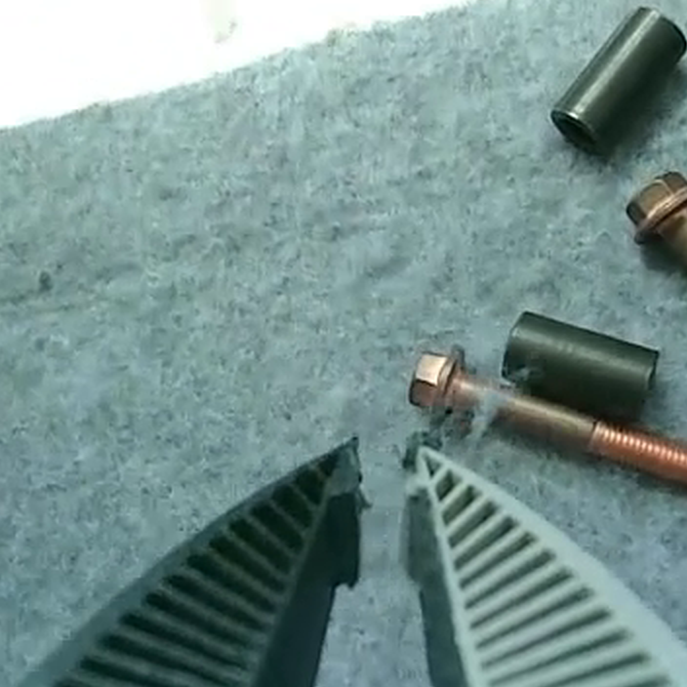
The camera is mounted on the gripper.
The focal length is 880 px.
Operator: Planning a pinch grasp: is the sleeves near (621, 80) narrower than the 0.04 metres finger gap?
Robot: Yes
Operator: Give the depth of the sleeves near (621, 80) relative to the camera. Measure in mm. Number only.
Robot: 218
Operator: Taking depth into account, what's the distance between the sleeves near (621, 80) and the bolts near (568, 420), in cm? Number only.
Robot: 8.5
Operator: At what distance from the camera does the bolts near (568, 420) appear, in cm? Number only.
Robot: 21.1
